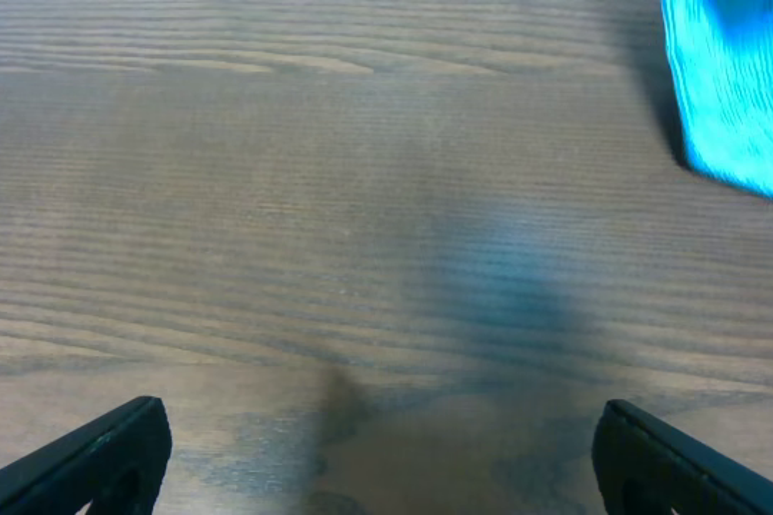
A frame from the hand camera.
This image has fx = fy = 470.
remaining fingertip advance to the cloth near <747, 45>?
14.7 cm
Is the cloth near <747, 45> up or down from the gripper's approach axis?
up
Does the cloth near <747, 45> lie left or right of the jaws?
right
